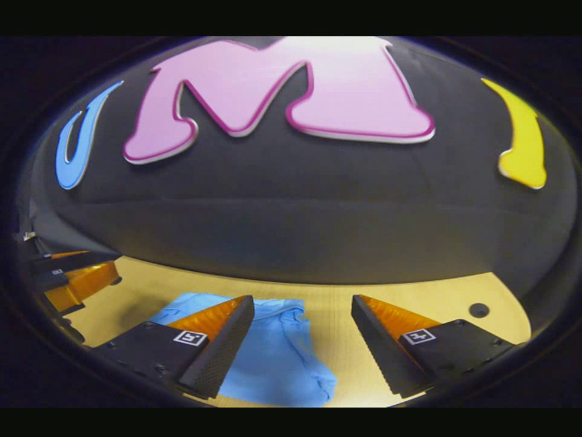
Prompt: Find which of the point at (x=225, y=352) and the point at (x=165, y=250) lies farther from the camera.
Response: The point at (x=165, y=250).

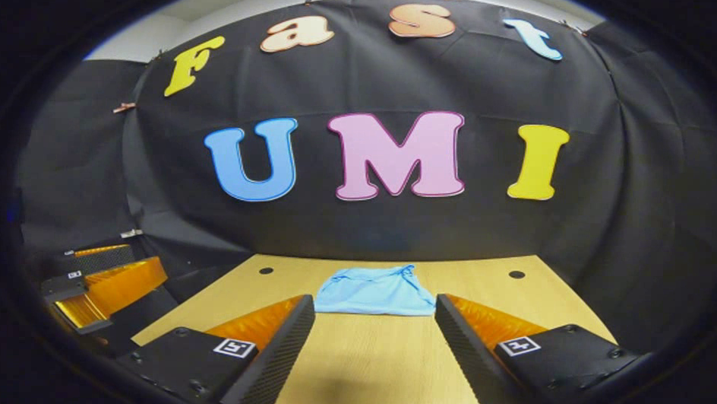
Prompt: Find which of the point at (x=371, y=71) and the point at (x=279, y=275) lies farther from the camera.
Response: The point at (x=279, y=275).

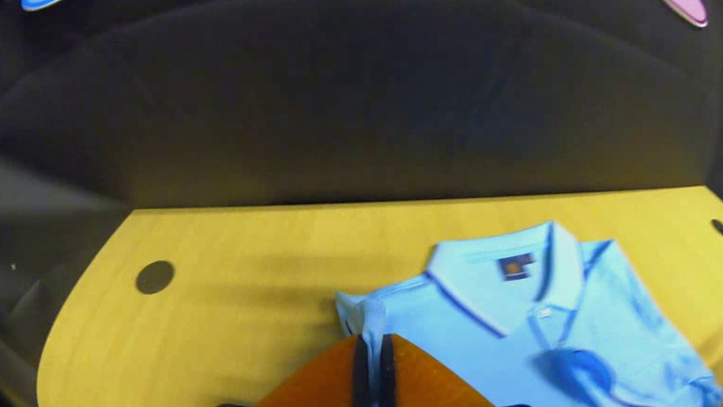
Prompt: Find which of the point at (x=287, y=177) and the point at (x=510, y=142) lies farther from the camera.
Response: The point at (x=287, y=177).

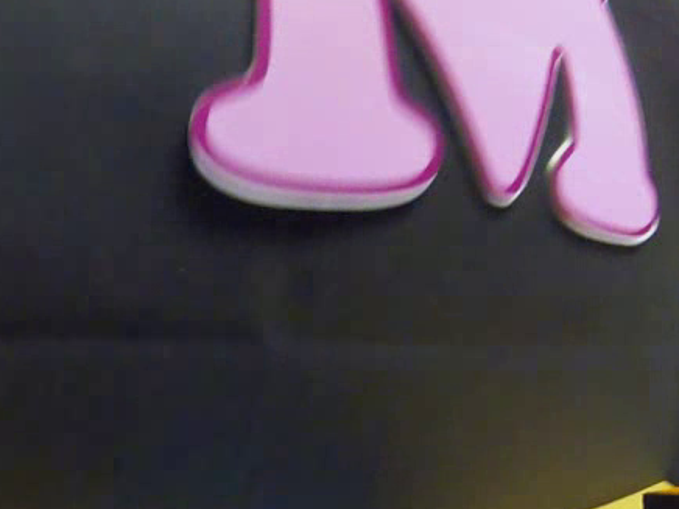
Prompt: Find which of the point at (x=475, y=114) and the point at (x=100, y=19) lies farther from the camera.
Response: The point at (x=475, y=114).

